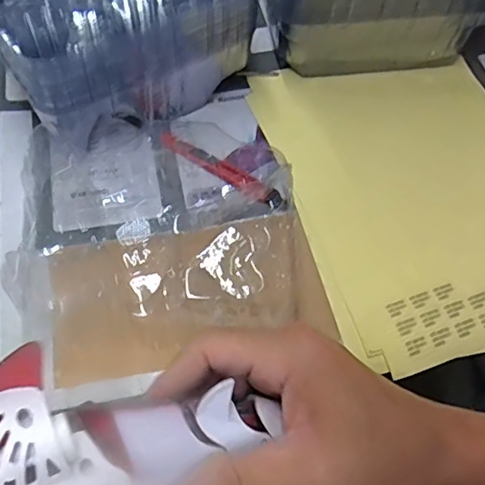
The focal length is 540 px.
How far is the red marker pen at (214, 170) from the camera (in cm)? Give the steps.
Edges: (159, 134), (282, 204)
Actual size parallel to the image plane: about 12.2 cm
Size in pixels = sqrt((282 - 159)^2 + (204 - 134)^2) = 142 px
Depth = focal length * actual size / size in pixels = 540 * 12.2 / 142 = 46.4 cm
